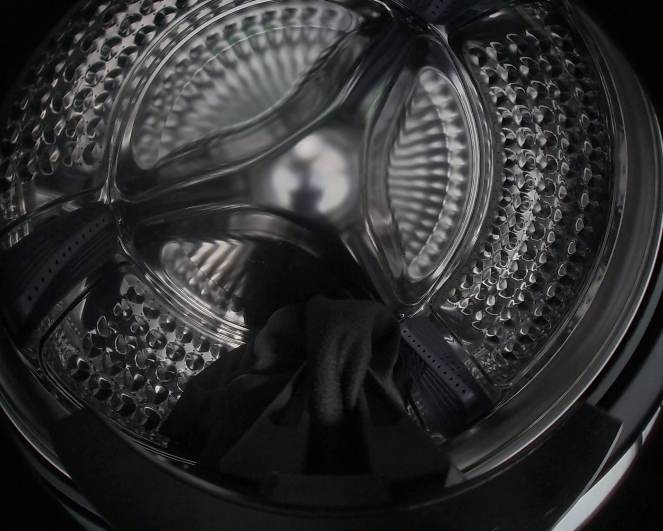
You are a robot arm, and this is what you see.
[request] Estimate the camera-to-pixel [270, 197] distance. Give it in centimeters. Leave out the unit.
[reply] 15.2
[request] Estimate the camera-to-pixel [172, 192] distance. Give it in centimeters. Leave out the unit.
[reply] 13.8
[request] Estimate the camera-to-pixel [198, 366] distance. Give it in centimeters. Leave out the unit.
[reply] 17.3
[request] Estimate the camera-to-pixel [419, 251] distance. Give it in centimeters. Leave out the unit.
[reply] 25.3
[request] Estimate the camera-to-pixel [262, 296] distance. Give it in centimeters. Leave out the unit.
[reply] 23.1
